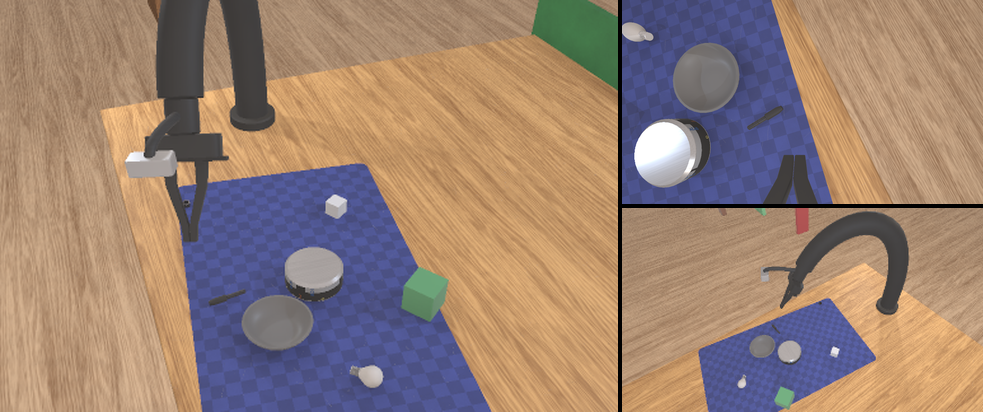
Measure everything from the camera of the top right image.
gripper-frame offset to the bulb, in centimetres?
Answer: 24.0 cm to the left, 9.7 cm up, 14.8 cm forward
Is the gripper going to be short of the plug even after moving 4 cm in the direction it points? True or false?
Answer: true
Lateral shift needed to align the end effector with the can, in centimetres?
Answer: 15.5 cm to the left
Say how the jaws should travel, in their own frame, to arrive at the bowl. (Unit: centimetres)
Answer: 13.6 cm to the left, 3.7 cm up, 12.1 cm forward
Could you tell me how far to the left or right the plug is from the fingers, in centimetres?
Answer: 4.2 cm to the left
